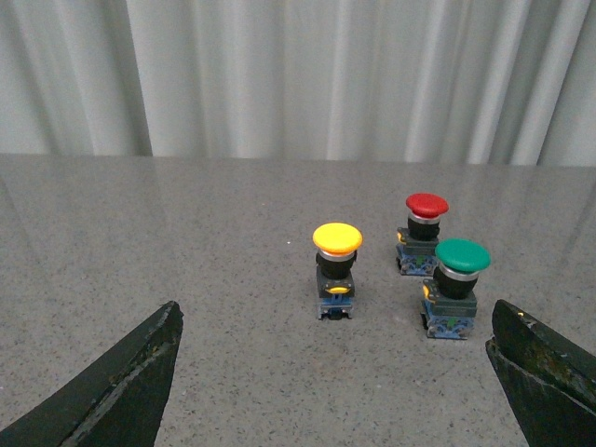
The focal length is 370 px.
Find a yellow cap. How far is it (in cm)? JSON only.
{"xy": [336, 237], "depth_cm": 29.4}
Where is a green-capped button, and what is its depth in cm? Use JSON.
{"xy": [462, 255], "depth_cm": 26.9}
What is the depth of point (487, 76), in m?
0.617
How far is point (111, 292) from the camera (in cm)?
34.5
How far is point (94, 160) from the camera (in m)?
0.676
